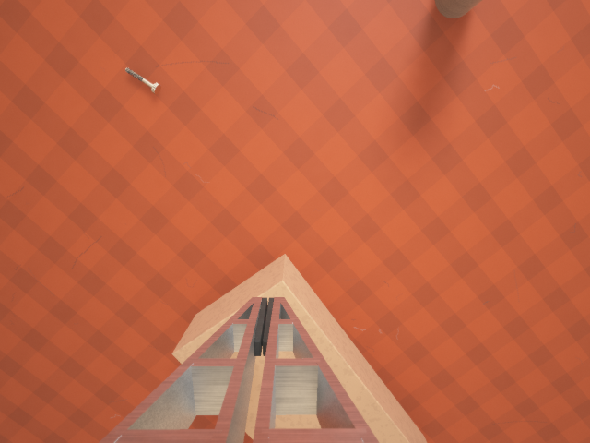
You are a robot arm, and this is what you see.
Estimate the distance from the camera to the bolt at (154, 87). Approximately 186 millimeters
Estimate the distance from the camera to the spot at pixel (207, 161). Approximately 204 millimeters
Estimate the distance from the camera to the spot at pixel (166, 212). Approximately 212 millimeters
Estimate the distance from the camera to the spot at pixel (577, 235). Approximately 217 millimeters
